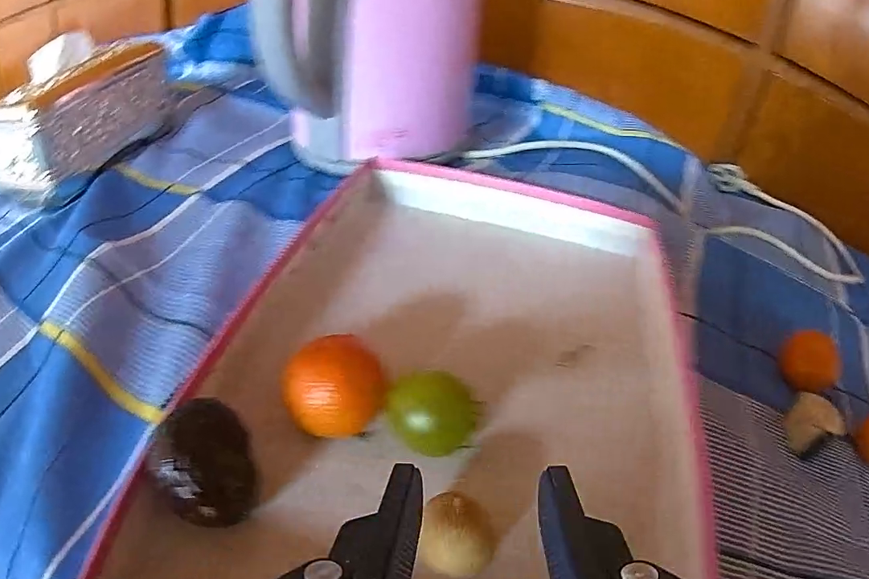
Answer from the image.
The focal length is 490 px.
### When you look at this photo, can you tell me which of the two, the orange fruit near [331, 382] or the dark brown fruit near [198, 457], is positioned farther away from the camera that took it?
the orange fruit

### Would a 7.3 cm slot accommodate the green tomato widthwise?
yep

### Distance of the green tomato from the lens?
16.7 cm

